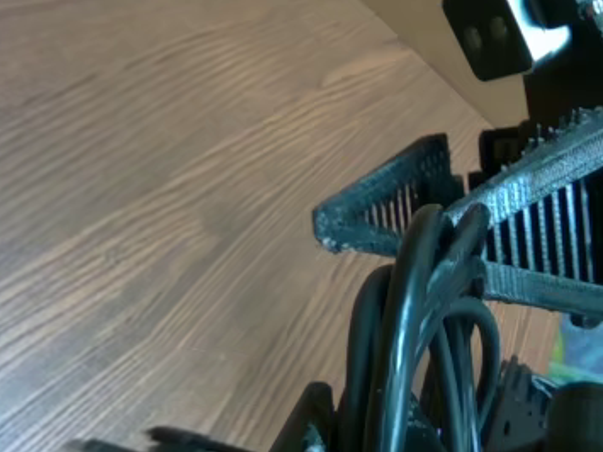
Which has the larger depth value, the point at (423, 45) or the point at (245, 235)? The point at (423, 45).
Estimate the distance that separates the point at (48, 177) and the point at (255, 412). 9 inches.
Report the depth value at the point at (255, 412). 17 inches.
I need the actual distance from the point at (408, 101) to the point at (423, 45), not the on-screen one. 5 inches.
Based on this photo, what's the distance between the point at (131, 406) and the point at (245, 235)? 7 inches.
